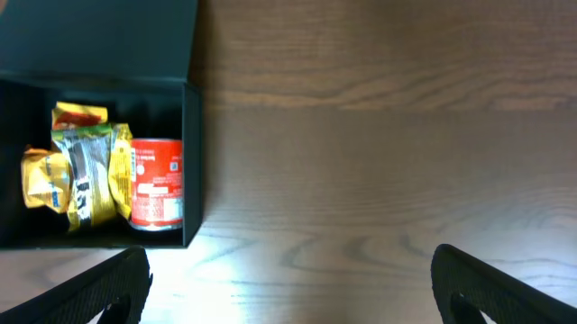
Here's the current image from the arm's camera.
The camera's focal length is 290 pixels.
If the camera pans steadily, which direction, left or right, makes the box near 93,52 drop out of view soonest?
right
Which vertical edge of the frame is not the closest one to the box near 93,52, left or right?
right
If the robot turns its camera a little to the right, does the yellow packet near 45,163 move toward the middle of the view?
no
If the yellow packet near 45,163 gets towed away from the middle of the image, which side goes first, right or left?
left
